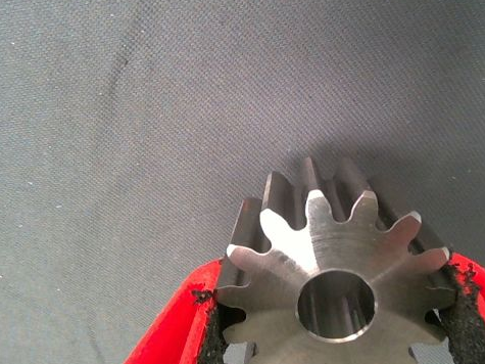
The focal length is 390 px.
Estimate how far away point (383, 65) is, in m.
0.112
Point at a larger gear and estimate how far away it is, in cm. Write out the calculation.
Location: (336, 299)
Endpoints: (238, 220), (413, 354)
Span in pixels = √((413 − 238)² + (354 − 220)²) = 220 px
Physical span ≈ 4.7 cm
Depth = focal length × physical span / span in pixels = 390 × 4.7 / 220 = 8.3 cm
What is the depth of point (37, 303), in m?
0.156
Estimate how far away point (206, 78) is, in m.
0.114
